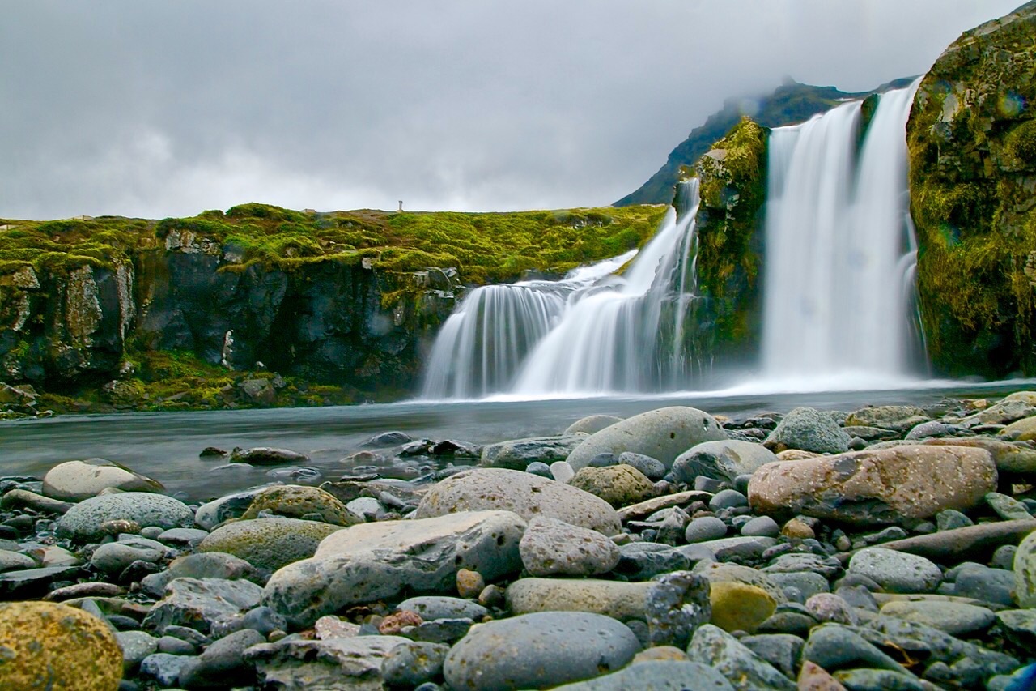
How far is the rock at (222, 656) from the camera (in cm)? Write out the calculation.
Edges: (180, 685), (265, 638)
True span ~ 41.6 cm
Span in the image = sqrt((265 - 180)**2 + (685 - 638)**2) = 97 px
Focal length ~ 690 px
Distance = focal length * true span / span in the image = 690 * 41.6 / 97 = 295.9 cm
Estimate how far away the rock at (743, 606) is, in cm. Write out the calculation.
Edges: (711, 606), (776, 606)
True span ~ 28.3 cm
Span in the image = 776 - 711 = 65 px
Distance = focal length * true span / span in the image = 690 * 28.3 / 65 = 300.4 cm
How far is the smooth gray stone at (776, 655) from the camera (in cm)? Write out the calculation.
Edges: (740, 637), (796, 677)
True span ~ 25.4 cm
Span in the image = sqrt((796 - 740)**2 + (677 - 637)**2) = 69 px
Distance = focal length * true span / span in the image = 690 * 25.4 / 69 = 254.0 cm
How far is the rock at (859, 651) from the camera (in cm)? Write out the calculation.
Edges: (812, 631), (908, 673)
True span ~ 36.9 cm
Span in the image = sqrt((908 - 812)**2 + (673 - 631)**2) = 105 px
Distance = focal length * true span / span in the image = 690 * 36.9 / 105 = 242.5 cm
